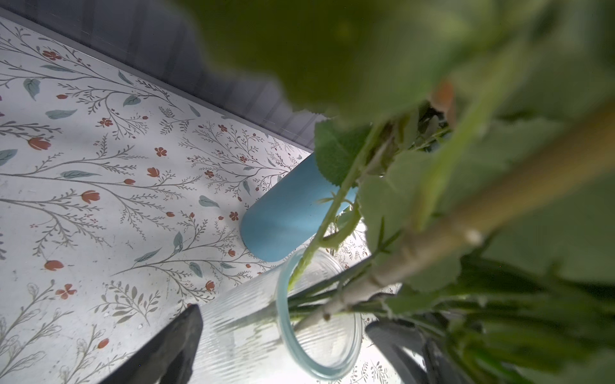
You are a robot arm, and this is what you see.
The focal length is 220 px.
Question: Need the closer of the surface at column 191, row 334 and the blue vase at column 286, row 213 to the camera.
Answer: The surface at column 191, row 334, by the look of it.

